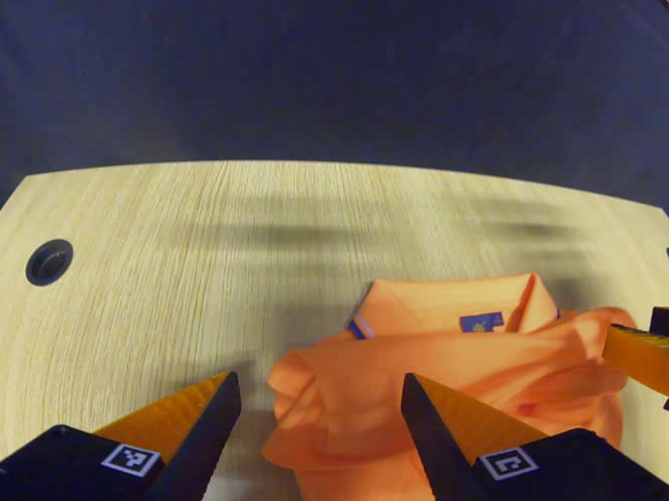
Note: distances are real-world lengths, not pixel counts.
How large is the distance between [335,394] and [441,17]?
32.2cm

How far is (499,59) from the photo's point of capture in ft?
0.695

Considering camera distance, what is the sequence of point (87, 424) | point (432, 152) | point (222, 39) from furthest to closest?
point (432, 152), point (222, 39), point (87, 424)

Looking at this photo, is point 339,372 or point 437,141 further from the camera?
point 437,141

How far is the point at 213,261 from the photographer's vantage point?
0.265 meters

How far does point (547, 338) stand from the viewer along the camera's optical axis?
22.4 centimetres

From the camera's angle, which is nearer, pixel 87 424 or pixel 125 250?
pixel 87 424

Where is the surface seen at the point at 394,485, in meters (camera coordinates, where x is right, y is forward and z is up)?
(0.040, 0.152, -0.171)

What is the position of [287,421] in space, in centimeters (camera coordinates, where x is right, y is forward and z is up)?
(-3.0, 18.0, -12.6)

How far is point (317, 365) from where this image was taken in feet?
0.672

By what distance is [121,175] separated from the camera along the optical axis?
320 millimetres

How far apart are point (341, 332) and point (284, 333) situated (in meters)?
0.043

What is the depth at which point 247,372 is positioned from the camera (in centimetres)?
20.5

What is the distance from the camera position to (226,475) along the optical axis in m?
0.153

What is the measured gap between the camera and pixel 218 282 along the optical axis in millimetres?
252

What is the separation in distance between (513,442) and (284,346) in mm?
174

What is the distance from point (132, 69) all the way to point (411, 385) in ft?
1.111

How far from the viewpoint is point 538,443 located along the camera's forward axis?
0.218 ft

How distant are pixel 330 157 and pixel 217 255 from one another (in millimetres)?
171

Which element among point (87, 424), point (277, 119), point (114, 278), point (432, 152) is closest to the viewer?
point (87, 424)

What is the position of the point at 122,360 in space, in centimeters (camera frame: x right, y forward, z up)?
(-16.0, 19.4, -9.5)

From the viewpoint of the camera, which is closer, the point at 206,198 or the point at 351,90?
the point at 351,90

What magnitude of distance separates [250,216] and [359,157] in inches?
5.52
